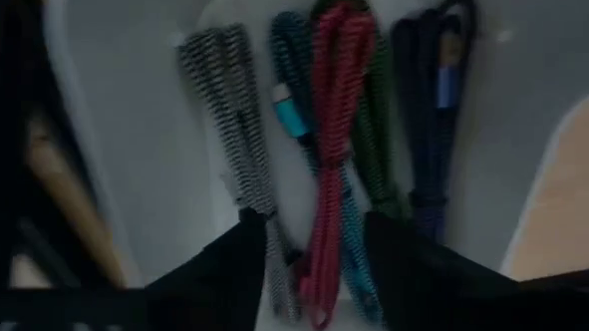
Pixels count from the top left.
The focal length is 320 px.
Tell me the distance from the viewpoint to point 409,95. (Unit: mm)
138 millimetres.
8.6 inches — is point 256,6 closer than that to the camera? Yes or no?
yes
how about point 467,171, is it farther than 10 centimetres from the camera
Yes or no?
yes
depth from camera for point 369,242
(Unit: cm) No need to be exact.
Approximately 10 centimetres.
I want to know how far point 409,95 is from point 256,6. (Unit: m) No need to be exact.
Roughly 0.07 metres in a straight line.
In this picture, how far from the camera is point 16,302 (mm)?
Close to 33 millimetres.
